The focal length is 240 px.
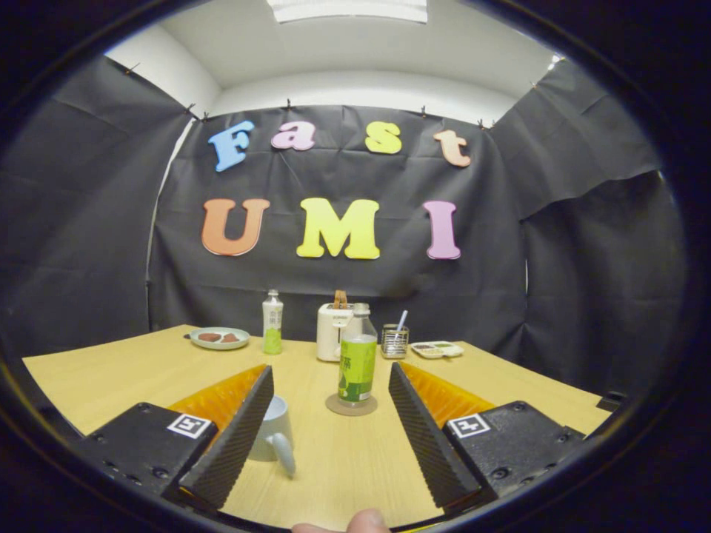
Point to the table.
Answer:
(98, 386)

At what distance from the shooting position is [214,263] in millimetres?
889

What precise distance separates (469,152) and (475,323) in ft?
3.311

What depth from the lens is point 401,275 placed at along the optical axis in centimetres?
95.3

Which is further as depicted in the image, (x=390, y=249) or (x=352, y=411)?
(x=390, y=249)

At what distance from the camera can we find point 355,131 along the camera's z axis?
1052 mm

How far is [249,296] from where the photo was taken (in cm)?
88.8

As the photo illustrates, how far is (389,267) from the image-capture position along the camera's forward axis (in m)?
0.958

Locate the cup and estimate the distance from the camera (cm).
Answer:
[275, 429], 17.7 cm

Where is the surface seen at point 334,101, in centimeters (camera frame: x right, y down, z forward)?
(-9.5, -113.3, 108.4)

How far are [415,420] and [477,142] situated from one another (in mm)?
1493

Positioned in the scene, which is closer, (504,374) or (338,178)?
(504,374)

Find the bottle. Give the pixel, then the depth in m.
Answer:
(358,366), 0.360 m

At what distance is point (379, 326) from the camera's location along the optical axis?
3.030ft

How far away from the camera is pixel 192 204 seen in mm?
910

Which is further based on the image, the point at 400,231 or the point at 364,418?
the point at 400,231

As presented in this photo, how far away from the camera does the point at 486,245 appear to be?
96.7cm

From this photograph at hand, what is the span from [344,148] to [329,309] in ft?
2.920

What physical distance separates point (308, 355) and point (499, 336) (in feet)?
2.702

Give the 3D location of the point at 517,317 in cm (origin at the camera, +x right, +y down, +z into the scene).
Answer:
(74.2, 25.8, 87.2)
